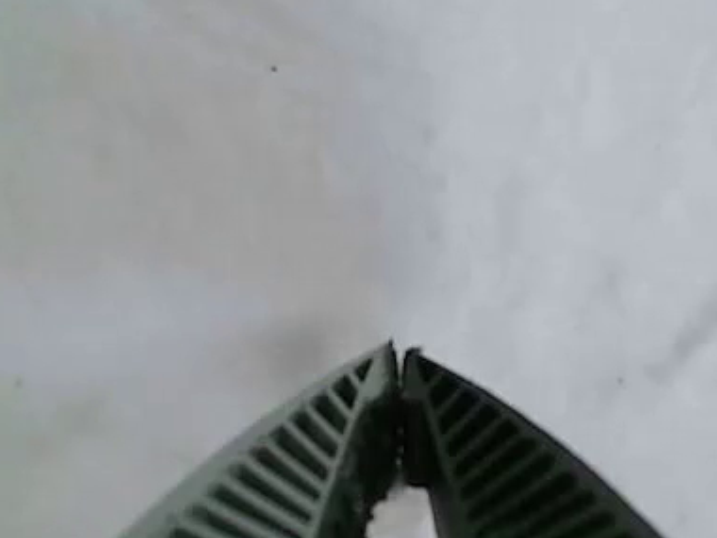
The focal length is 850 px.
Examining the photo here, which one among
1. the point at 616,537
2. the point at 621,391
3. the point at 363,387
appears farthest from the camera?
the point at 621,391

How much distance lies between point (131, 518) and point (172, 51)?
0.252 feet

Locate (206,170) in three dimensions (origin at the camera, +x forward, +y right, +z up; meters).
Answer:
(0.137, -0.024, 0.016)

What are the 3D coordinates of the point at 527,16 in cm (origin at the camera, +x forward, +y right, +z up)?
(12.8, 2.6, 3.9)

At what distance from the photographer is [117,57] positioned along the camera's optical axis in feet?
0.45

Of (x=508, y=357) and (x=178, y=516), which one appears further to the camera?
(x=508, y=357)

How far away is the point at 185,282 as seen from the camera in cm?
14.1

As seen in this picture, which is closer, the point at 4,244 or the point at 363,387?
the point at 363,387

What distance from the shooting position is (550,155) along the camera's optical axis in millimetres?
131

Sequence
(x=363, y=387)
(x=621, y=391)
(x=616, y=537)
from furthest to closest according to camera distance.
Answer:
(x=621, y=391) > (x=363, y=387) > (x=616, y=537)

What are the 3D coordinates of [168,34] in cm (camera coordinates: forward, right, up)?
(13.4, -2.9, 3.6)

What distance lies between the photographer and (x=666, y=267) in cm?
13.2

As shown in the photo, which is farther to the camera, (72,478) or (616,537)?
(72,478)

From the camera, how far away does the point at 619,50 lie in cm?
12.7

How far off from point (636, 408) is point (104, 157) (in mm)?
94

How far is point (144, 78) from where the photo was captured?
0.14m

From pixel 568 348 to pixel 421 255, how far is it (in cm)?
2.8

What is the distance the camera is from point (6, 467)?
0.492ft

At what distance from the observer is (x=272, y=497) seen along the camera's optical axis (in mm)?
98

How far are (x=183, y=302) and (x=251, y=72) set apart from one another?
3.8 centimetres

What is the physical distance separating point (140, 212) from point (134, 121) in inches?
0.56

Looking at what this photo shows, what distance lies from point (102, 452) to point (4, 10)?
0.07m

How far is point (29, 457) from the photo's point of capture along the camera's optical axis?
0.15m
